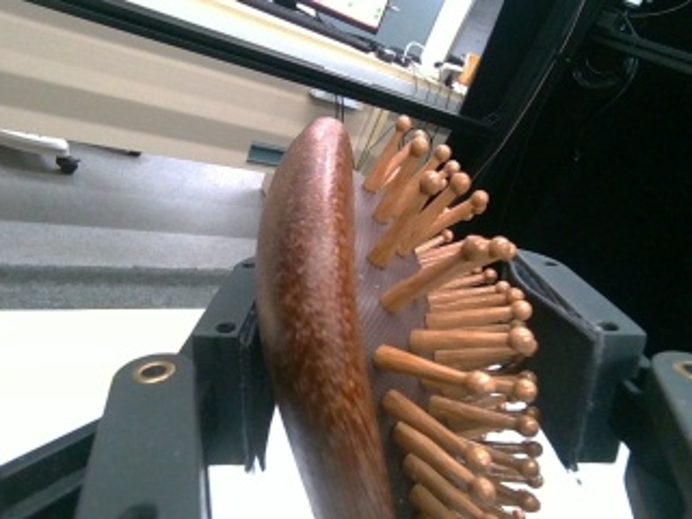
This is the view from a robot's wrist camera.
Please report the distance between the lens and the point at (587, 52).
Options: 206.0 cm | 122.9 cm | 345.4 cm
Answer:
122.9 cm
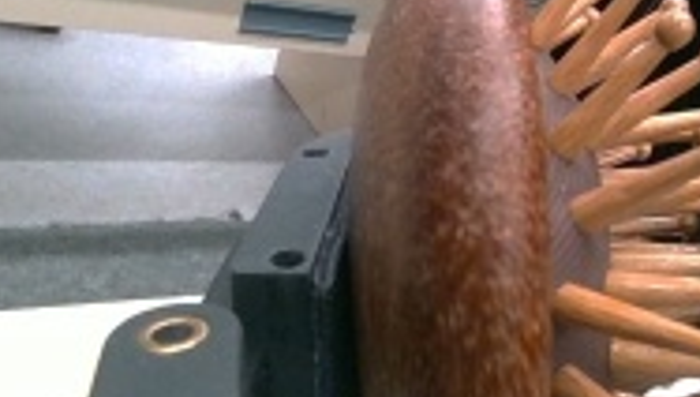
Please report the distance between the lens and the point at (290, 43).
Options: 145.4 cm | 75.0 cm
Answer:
145.4 cm
